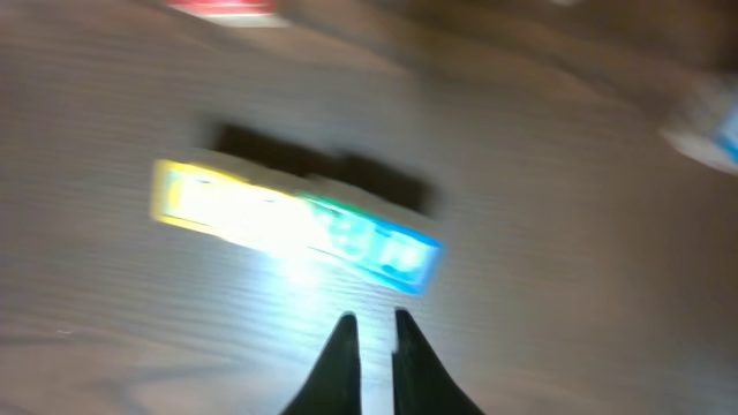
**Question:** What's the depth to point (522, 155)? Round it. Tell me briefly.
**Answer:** 18 cm from the camera.

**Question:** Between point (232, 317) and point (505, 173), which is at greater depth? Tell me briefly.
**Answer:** point (232, 317)

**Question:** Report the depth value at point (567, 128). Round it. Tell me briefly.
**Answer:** It's about 18 cm away.

